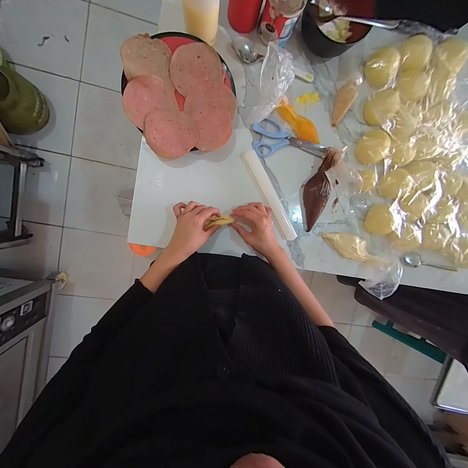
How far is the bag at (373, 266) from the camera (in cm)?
48.9
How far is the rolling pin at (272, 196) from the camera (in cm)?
46.9
